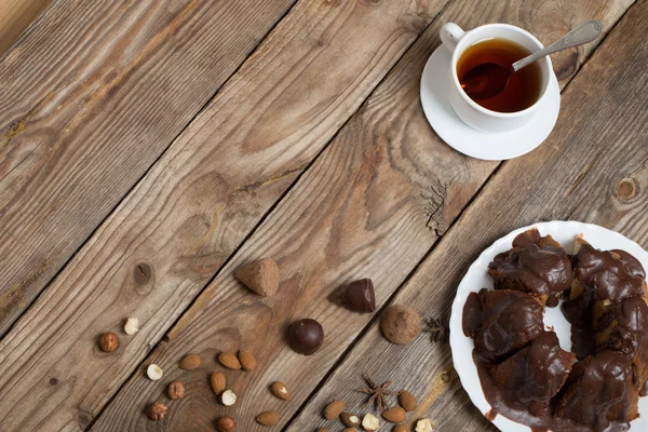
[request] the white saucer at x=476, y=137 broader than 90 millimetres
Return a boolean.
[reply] True
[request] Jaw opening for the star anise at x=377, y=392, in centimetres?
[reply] Best guess: 4 centimetres.
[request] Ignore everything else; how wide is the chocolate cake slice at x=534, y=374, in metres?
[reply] About 0.07 metres.
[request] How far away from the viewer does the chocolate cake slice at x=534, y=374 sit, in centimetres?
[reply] Looks like 103 centimetres.
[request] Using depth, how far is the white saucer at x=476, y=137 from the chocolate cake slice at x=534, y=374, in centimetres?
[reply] About 25 centimetres apart.
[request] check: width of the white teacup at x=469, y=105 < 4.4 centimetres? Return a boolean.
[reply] False
